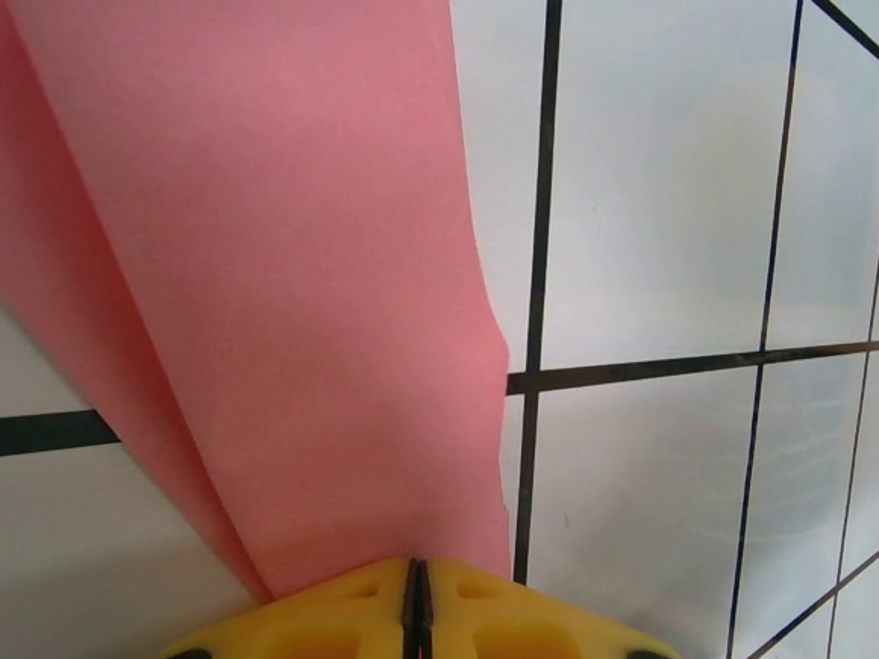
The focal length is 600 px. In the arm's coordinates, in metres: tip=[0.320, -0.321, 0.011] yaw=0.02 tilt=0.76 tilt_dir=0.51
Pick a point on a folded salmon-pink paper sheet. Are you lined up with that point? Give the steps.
Folded salmon-pink paper sheet: at (306, 303)
Where the gripper would land if it went straight down: (406, 578)
Gap right in the image: about -0.019 m
Gap up in the image: about 0.044 m
Image right, in the arm's axes = (cos(yaw), sin(yaw)) = (cos(0.02), sin(0.02)) = (1.000, 0.020)
Image up, in the arm's axes = (-sin(yaw), cos(yaw)) = (-0.020, 1.000)
Move = gap right * image right + gap up * image up = -0.019 * (1.000, 0.020) + 0.044 * (-0.020, 1.000) = (-0.020, 0.044) m
Goal = tip + move = (0.320, -0.321) + (-0.020, 0.044) = (0.300, -0.277) m
Length of the move = sqrt((-0.020)^2 + 0.044^2) = 0.048 m
Lined up (within 0.02 m)? 0.048 >= 0.02, so no
